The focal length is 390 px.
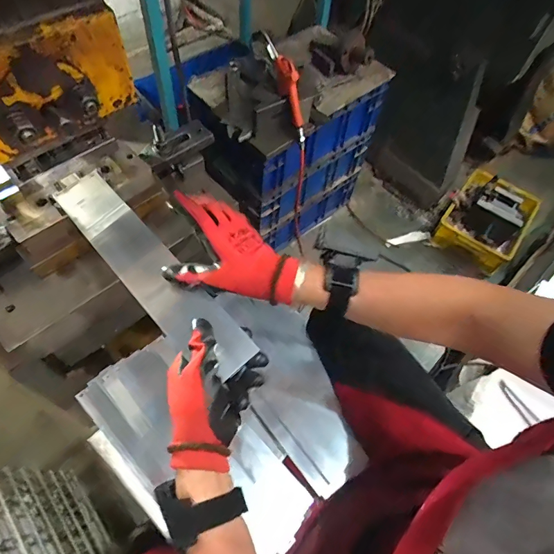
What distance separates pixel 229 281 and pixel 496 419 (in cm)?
61.9

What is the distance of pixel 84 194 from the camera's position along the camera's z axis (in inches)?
19.83

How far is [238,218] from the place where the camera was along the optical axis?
46.2cm

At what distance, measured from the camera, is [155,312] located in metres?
0.428

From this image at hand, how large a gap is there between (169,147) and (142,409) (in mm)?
384

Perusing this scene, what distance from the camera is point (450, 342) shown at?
0.404 meters

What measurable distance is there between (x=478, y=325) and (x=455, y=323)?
0.021 meters

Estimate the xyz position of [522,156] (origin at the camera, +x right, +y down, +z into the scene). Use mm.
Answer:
(1046, -512, 1672)

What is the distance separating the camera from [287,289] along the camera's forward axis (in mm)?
422

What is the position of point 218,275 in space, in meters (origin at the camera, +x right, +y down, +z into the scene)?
(-0.061, -0.001, 0.410)

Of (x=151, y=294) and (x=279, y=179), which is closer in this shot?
(x=151, y=294)

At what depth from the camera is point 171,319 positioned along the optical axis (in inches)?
16.71

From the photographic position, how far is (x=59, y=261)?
51.2 cm

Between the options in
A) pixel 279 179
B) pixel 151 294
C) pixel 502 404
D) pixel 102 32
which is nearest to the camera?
pixel 102 32

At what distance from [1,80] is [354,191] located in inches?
55.17

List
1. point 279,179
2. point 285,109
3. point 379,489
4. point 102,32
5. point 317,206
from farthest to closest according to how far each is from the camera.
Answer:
1. point 317,206
2. point 279,179
3. point 285,109
4. point 379,489
5. point 102,32

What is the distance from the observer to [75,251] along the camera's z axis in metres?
0.522

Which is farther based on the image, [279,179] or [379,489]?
[279,179]

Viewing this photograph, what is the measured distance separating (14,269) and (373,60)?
0.989 m

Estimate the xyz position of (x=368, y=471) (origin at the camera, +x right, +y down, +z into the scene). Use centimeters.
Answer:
(12.7, 27.0, 54.5)

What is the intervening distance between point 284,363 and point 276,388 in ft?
0.136

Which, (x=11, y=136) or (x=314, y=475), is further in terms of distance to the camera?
(x=314, y=475)

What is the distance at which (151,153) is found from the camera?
57.3 cm
